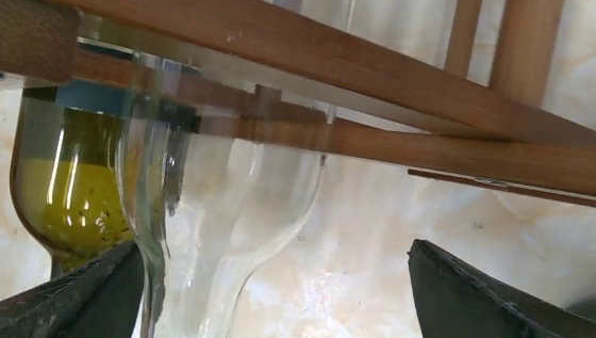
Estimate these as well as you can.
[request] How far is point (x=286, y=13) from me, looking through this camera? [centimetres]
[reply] Estimated at 7 centimetres.
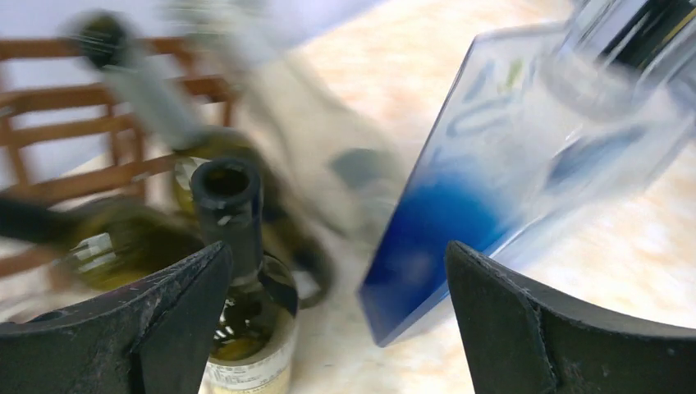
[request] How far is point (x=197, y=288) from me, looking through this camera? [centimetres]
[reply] Estimated at 11 centimetres.
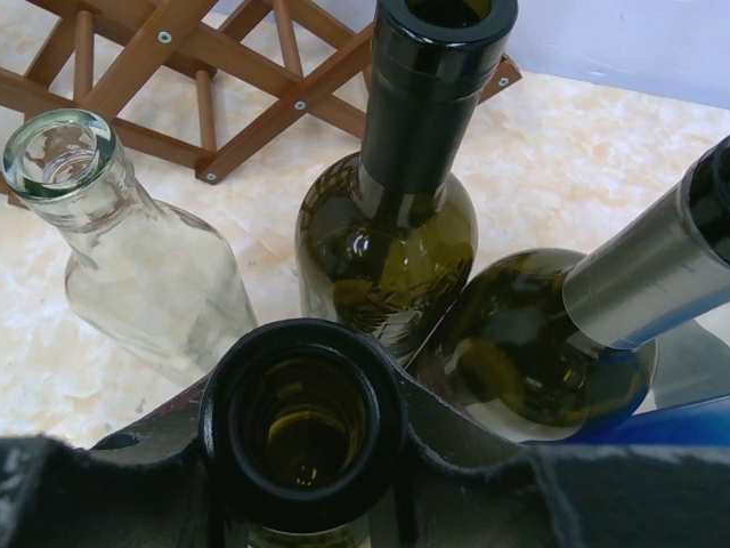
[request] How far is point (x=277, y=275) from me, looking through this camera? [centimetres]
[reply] Estimated at 39 centimetres.
